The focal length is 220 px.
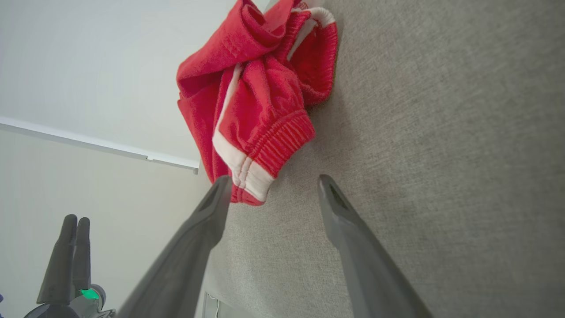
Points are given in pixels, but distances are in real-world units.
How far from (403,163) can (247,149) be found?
0.085 m

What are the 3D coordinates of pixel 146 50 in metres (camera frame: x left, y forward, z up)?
(0.371, 0.581, 0.342)

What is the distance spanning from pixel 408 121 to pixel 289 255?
5.97 inches

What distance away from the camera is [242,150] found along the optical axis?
12.1 cm

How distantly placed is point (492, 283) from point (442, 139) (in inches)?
2.45

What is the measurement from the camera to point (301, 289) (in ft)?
0.608

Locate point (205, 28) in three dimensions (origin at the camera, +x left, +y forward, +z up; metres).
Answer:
(0.196, 0.539, 0.371)

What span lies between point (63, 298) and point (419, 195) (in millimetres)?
321

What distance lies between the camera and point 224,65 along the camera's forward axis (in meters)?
0.141

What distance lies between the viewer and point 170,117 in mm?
785

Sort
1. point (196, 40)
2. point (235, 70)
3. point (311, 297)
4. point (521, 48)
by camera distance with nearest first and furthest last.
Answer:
point (521, 48) → point (235, 70) → point (311, 297) → point (196, 40)

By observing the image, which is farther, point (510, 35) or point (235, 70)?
point (235, 70)

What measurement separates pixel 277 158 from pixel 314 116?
0.092 metres

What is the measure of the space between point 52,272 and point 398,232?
31.0 centimetres

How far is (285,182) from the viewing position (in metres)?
0.229

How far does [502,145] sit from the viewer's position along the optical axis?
8.0cm

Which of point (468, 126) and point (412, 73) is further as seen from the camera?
point (412, 73)

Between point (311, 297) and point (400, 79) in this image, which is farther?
point (311, 297)

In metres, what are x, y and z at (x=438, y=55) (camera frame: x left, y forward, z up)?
(-0.077, 0.105, 0.059)

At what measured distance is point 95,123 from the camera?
79.0 cm

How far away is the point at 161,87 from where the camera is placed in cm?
67.8

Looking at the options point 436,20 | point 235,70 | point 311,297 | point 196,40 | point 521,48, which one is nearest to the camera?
point 521,48

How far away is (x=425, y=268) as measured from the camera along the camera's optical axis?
0.335 ft
